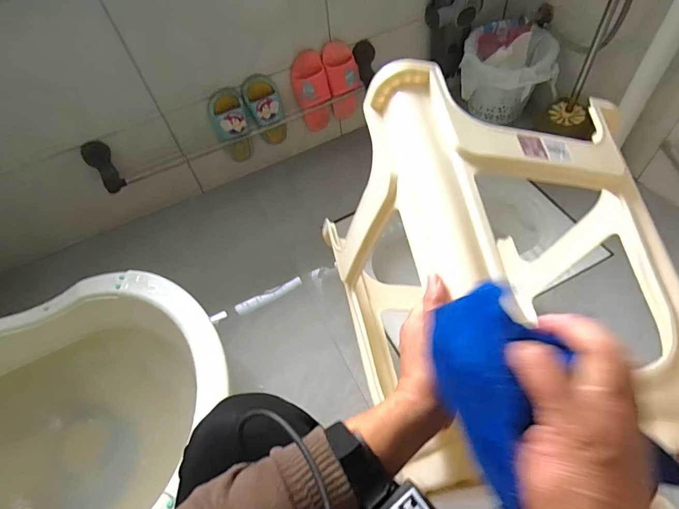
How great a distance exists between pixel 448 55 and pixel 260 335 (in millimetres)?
960

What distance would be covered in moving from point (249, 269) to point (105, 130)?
513 mm

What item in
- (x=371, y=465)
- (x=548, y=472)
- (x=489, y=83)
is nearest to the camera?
(x=548, y=472)

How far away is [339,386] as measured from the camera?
2.965 ft

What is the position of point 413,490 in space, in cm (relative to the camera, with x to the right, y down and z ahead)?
(5.7, 18.1, 31.6)

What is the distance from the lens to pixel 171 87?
101.7cm

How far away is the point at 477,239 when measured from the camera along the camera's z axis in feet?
1.372

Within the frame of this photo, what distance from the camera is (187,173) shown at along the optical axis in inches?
45.01

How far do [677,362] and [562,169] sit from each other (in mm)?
231

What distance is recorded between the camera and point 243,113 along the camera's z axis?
105.6 cm

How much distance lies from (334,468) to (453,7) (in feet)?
3.824

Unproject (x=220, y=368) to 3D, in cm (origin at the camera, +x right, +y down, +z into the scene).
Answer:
(-20.5, 19.6, 71.0)

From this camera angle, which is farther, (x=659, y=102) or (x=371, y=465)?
(x=659, y=102)

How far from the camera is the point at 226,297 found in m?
1.192

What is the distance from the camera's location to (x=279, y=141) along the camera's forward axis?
1205 mm

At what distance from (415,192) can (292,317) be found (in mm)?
570

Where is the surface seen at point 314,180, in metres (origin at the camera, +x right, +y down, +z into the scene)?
(-0.075, -0.225, 1.249)

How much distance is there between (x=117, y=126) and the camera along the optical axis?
974mm

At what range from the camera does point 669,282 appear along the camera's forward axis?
462mm

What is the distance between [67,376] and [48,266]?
1.300 ft

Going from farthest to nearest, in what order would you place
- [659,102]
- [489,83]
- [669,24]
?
[489,83], [659,102], [669,24]

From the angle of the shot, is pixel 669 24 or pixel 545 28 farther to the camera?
pixel 545 28

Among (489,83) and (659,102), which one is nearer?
(659,102)
